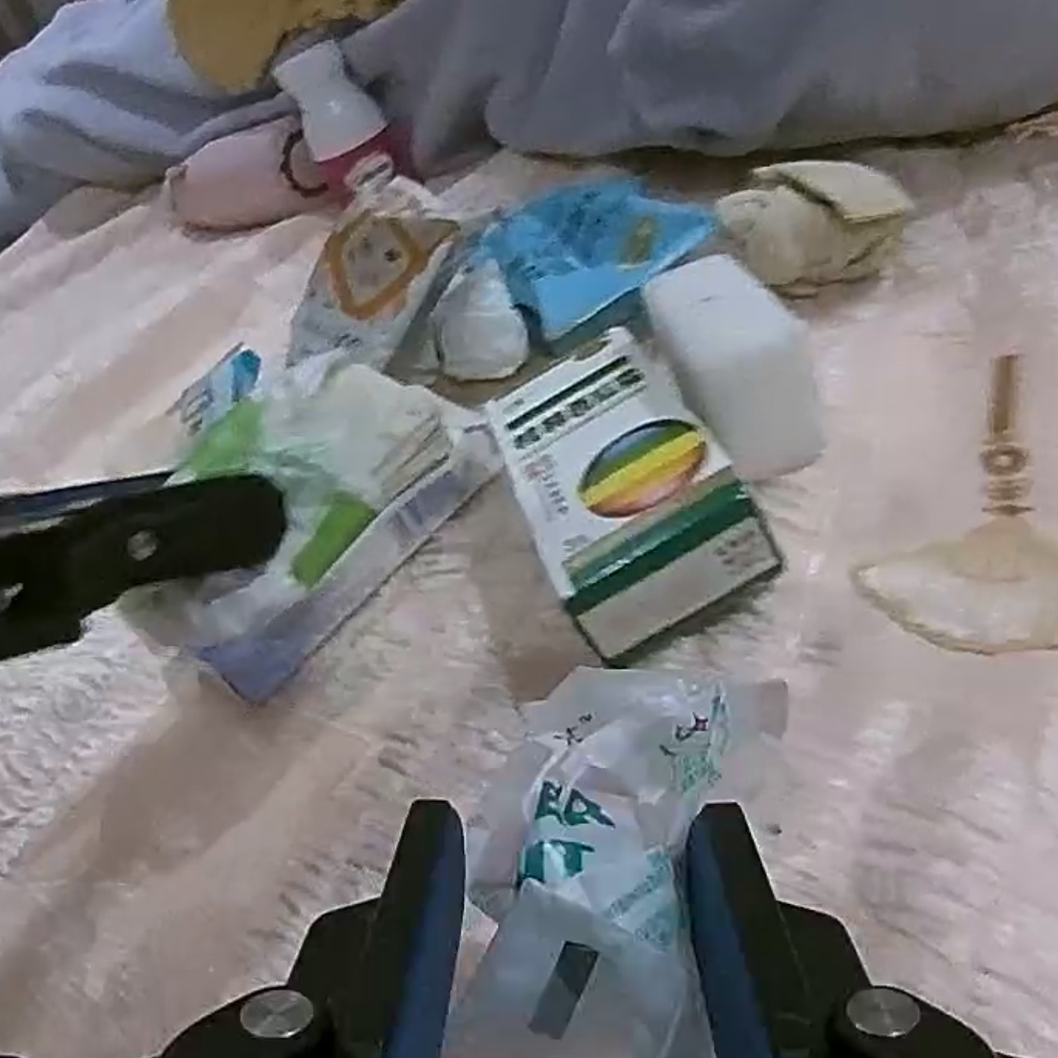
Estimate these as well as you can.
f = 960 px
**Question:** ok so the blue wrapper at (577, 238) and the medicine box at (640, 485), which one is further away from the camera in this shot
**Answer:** the blue wrapper

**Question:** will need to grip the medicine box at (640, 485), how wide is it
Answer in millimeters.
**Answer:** 50 mm

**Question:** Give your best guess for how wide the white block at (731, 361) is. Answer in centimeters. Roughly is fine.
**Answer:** 4 cm

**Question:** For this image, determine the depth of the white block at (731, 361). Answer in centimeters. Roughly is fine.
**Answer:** 23 cm

